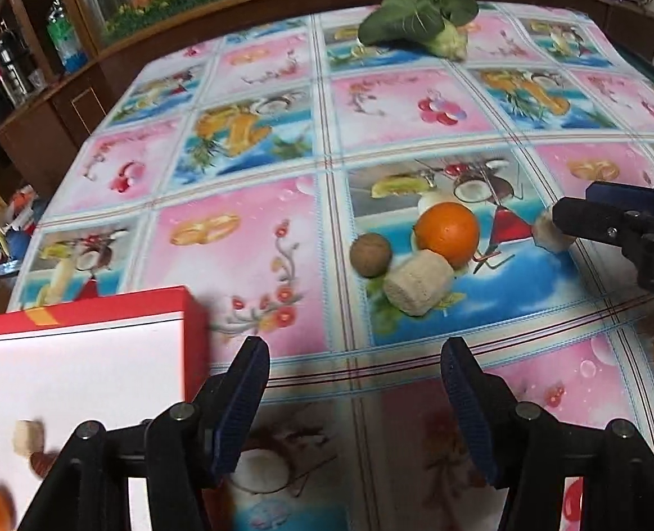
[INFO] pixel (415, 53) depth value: 34 cm
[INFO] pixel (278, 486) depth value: 13 cm
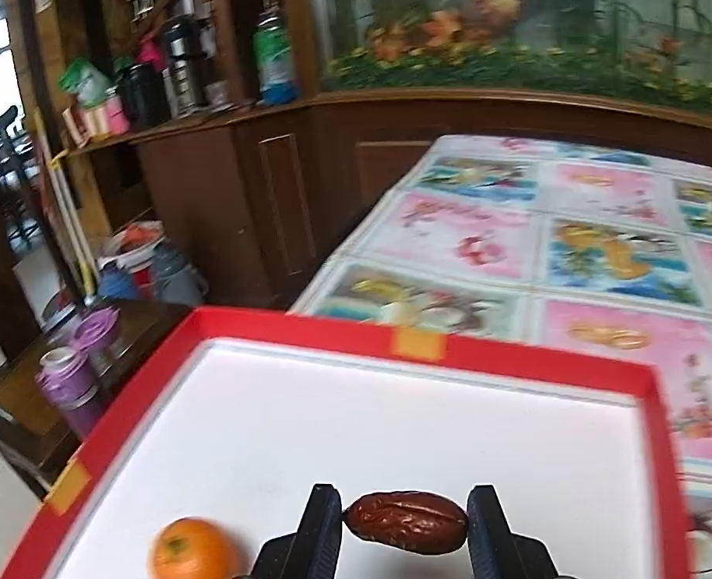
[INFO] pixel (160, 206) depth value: 162 cm
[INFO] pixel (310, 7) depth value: 128 cm
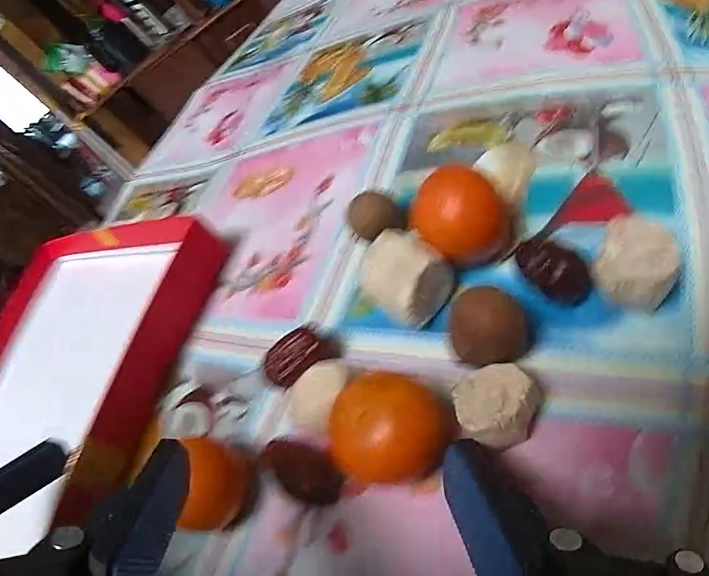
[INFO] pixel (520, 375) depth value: 12 cm
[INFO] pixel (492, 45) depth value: 24 cm
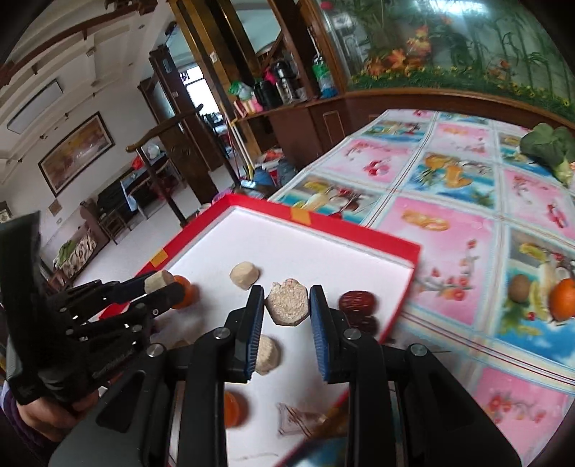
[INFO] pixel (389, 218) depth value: 22 cm
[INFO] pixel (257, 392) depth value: 13 cm
